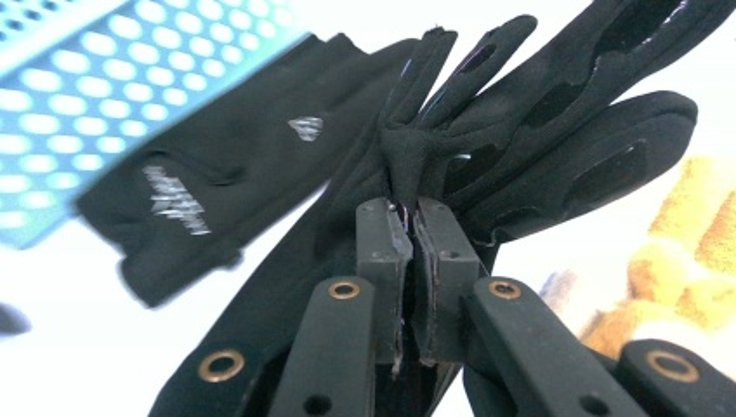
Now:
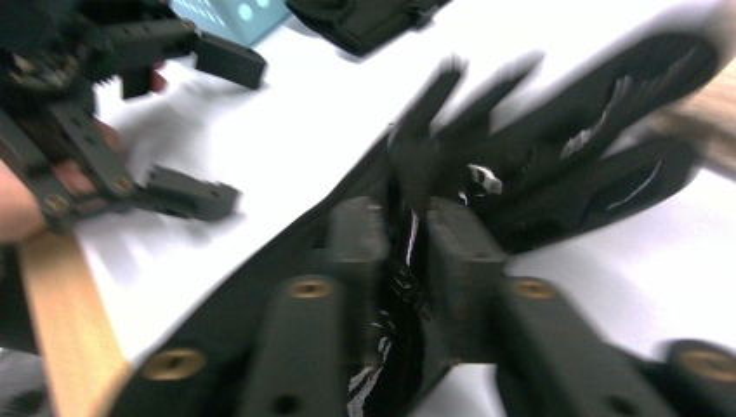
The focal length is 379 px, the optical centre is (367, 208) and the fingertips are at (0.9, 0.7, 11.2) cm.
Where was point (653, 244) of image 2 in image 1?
out of view
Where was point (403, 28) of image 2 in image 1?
[212, 262]
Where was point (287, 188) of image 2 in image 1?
out of view
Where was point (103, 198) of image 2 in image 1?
out of view
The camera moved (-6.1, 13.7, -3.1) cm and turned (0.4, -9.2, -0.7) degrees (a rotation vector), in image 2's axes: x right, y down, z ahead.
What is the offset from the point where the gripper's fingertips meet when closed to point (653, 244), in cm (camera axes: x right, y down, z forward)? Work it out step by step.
Same point in image 1: out of view, so can't triangulate
Estimated depth ≈ 13.0 cm
Right of the camera = (x − centre x) × depth / focal length = (653 − 367) × 13.0 / 379 = 9.8 cm
Down from the camera = (y − centre y) × depth / focal length = (244 − 208) × 13.0 / 379 = 1.2 cm
Offset = (right, down, depth) − fingertips = (9.8, 1.2, 13.0) − (0.9, 0.7, 11.2) = (8.9, 0.5, 1.8) cm
Would closing now pinch that exact spot? no
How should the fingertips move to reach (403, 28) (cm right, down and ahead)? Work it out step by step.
Same point in image 1: (212, 262)
Lens distortion: small
Without the rotation = (212, 262) rotated by (-0.4, 9.2, 0.7) degrees = (278, 260)
Shift in y = 260 − 28 = 232 px
Pixels from centre = 260 − 208 = 52 px
Depth = (focal length × move down − pixels from centre × move ahead) / shift = (379 × 13.7 − 52 × (-3.1)) / 232 = (5192.3 − (-161.2)) / 232 = 5353.5 / 232 = 23.1 cm
Right of the camera = (x − centre x) × depth / focal length = (403 − 367) × 23.1 / 379 = 2.2 cm
Down from the camera = (y − centre y) × depth / focal length = (28 − 208) × 23.1 / 379 = -11.0 cm
Offset = (right, down, depth) − fingertips = (2.2, -11.0, 23.1) − (0.9, 0.7, 11.2) = (1.3, -11.7, 11.9) cm
Would closing now pinch that exact spot? no
